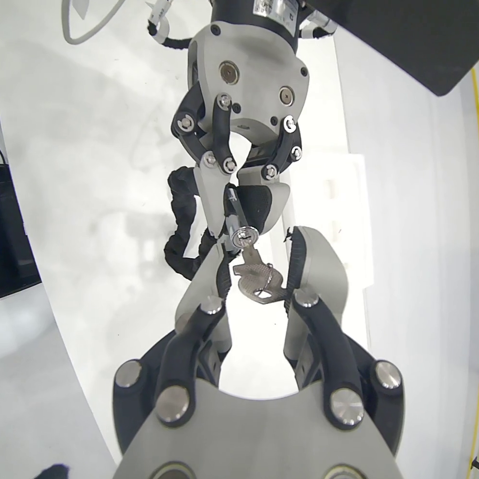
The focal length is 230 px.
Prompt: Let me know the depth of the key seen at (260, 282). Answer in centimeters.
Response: I'd estimate 12.4 centimeters.

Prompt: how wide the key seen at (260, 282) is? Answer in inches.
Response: About 1.1 inches.

